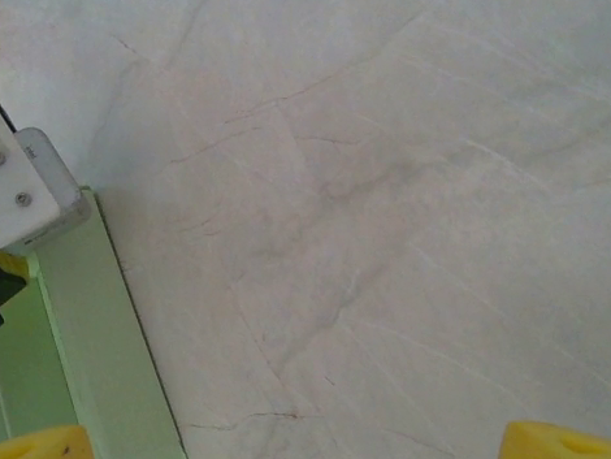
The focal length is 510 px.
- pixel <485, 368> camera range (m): 0.141
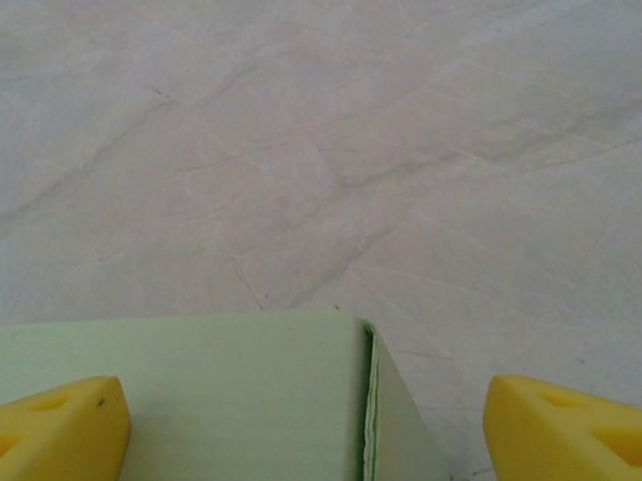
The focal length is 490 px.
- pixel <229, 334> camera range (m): 0.097
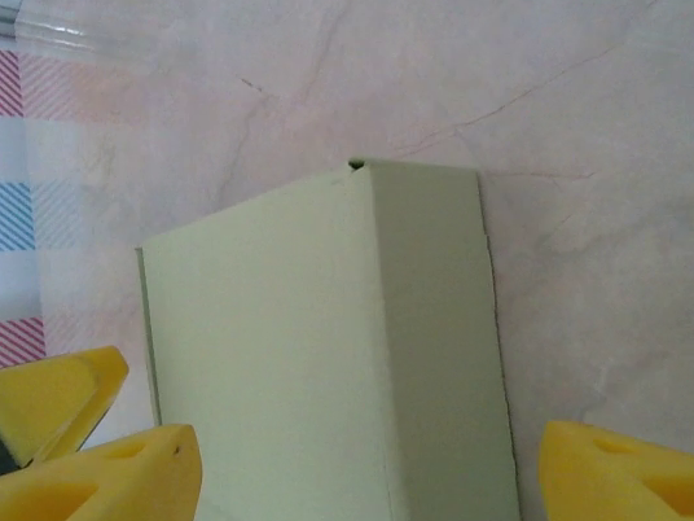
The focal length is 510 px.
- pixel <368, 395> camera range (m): 0.112
